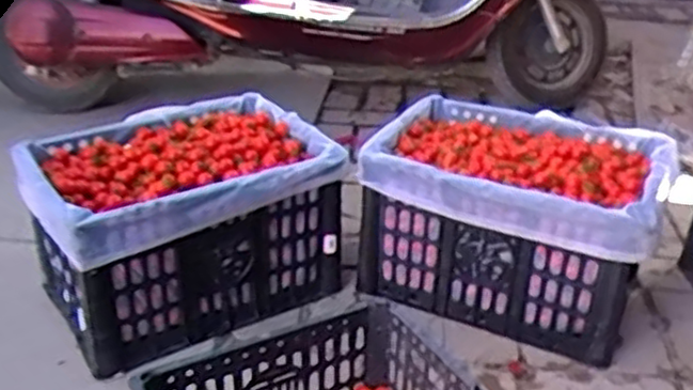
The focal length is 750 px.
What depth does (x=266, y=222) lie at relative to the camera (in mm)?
1231

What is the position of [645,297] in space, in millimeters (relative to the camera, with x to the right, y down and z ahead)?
(565, 194, 1412)

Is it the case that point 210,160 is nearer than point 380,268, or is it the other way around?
point 210,160

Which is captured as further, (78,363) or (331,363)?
(78,363)

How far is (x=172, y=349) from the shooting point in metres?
1.23

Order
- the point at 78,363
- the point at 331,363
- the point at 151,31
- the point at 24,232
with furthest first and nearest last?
1. the point at 151,31
2. the point at 24,232
3. the point at 78,363
4. the point at 331,363

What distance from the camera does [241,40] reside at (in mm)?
2022

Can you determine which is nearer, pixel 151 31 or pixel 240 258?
pixel 240 258

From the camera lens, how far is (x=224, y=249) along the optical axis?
3.974 feet

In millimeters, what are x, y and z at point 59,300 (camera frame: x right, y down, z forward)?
(-506, 186, 1314)

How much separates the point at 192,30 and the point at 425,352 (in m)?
1.22

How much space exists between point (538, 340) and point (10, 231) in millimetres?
1048

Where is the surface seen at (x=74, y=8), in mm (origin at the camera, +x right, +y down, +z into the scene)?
(-539, -370, 1478)

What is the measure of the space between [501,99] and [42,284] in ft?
4.62

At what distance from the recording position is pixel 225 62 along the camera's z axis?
2.13 m

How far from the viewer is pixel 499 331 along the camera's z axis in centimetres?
128.9

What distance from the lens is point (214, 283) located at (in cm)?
122.9

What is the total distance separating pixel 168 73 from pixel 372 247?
37.53 inches

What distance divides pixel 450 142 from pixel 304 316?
413 mm

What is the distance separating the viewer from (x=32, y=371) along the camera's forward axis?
1.18 metres

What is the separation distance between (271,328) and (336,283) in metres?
0.15

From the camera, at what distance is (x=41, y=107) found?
7.116 feet

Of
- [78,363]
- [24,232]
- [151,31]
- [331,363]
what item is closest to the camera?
[331,363]
